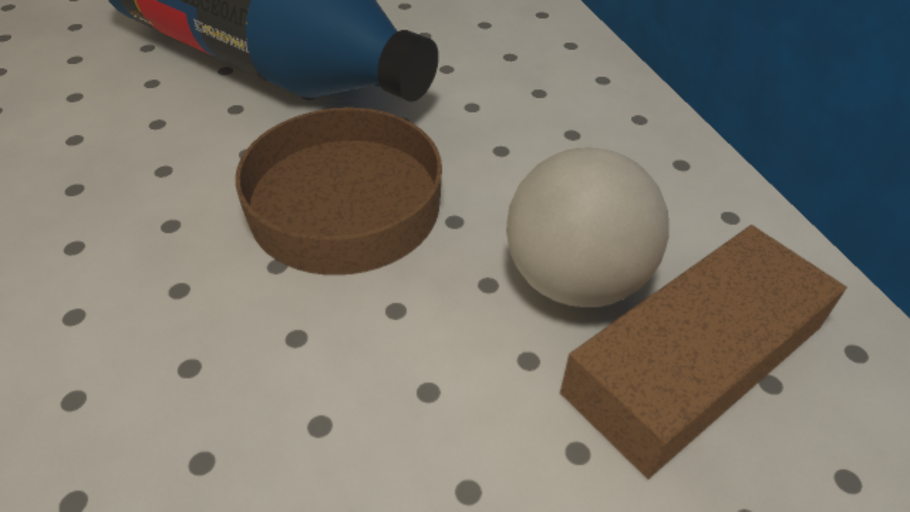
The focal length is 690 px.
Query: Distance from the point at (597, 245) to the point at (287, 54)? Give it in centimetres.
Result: about 17.9 centimeters
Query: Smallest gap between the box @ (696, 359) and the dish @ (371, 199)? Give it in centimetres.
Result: about 8.6 centimeters
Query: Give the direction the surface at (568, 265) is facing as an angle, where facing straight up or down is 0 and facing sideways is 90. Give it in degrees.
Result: about 76°
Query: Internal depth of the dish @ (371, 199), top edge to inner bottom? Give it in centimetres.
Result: about 1.7 centimeters
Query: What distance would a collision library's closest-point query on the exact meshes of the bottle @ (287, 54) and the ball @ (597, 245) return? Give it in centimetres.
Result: about 8.4 centimeters
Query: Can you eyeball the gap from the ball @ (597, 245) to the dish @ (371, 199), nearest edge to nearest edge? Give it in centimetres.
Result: about 3.4 centimeters
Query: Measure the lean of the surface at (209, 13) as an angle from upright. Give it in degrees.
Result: about 17°
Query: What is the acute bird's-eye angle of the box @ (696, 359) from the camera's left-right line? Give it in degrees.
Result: about 38°
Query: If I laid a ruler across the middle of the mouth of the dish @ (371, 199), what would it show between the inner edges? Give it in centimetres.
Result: about 8.2 centimeters
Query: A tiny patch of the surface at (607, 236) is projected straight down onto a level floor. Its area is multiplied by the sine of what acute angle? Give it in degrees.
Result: about 40°
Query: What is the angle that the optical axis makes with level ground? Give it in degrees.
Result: about 47°
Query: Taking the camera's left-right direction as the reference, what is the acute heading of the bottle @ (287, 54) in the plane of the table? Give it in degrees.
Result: about 35°
